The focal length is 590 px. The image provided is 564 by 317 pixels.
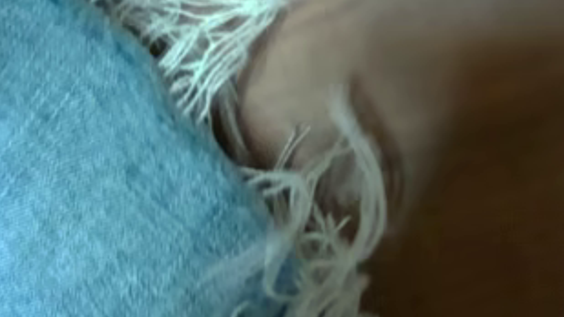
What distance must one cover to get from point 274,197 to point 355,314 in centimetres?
2.1

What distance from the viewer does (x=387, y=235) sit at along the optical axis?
0.284 ft

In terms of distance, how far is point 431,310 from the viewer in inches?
3.41

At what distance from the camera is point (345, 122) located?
0.086 meters

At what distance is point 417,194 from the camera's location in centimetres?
8.5

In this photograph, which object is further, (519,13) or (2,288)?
(2,288)

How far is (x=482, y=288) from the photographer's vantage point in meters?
0.084

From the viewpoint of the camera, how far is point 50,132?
0.096 meters

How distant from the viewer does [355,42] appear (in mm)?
84

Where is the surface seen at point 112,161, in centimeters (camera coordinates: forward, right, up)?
(9.4, -2.7, 0.0)

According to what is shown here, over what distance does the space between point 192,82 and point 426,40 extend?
0.114ft

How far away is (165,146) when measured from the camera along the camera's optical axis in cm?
9.2

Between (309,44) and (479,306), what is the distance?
0.147 feet

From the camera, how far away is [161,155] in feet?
0.301

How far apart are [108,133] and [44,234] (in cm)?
2.1

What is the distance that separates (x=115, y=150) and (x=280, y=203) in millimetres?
28

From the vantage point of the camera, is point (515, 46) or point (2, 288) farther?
point (2, 288)

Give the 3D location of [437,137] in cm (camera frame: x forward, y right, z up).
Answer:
(8.3, 2.1, 0.3)

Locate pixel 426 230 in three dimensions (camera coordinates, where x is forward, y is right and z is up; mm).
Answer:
(85, 21, -10)

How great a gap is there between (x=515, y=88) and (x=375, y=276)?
1.29 inches
